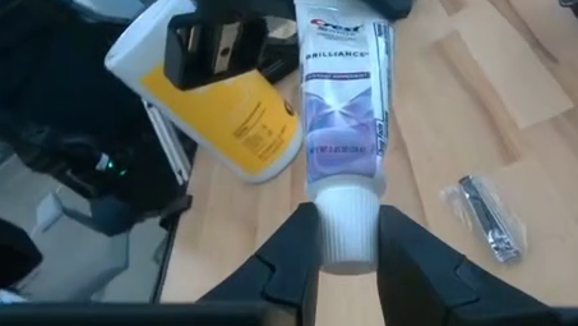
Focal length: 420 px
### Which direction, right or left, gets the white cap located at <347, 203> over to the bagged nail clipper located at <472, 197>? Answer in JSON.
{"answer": "right"}

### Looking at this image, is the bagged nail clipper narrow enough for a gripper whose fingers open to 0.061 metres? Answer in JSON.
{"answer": true}

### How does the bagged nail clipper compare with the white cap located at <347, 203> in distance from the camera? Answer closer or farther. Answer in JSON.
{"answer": "farther"}

